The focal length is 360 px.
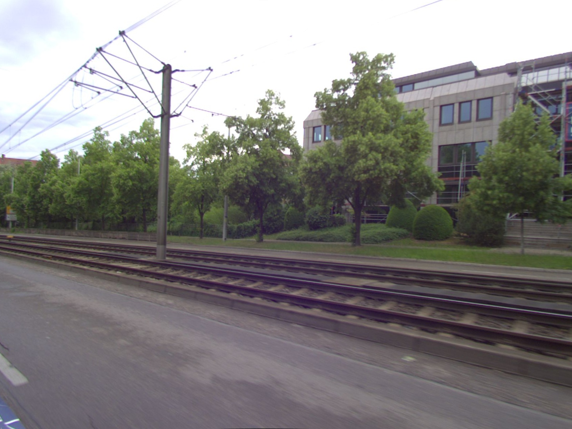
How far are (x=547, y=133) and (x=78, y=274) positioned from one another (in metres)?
19.5

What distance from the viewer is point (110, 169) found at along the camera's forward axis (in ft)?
131

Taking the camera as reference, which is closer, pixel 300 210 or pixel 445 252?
pixel 445 252

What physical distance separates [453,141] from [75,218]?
170 ft

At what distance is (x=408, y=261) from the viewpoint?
1749cm

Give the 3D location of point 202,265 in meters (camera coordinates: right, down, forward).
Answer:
(-2.79, 1.66, 11.72)

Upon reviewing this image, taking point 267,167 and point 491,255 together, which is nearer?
point 491,255

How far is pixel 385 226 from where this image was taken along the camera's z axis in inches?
1189

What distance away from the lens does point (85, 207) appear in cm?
4550

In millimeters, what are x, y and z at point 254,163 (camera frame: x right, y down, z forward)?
(-2141, -3371, 23988)

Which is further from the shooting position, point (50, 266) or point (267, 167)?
point (267, 167)

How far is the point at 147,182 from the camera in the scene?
3575 centimetres

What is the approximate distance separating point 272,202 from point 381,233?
27.8 feet

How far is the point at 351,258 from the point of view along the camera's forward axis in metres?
19.3

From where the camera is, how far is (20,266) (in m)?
12.0

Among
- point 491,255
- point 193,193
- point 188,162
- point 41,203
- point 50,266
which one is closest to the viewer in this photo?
point 50,266

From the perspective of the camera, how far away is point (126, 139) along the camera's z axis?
3709 centimetres

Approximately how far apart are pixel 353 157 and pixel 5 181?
7713cm

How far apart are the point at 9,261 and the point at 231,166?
13.8 metres

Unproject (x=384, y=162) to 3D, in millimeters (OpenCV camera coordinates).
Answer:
(4918, -2511, 18117)

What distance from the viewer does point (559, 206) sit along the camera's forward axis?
16.9 m

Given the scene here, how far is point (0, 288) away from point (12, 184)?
81524 mm

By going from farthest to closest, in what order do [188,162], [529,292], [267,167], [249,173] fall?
1. [188,162]
2. [267,167]
3. [249,173]
4. [529,292]
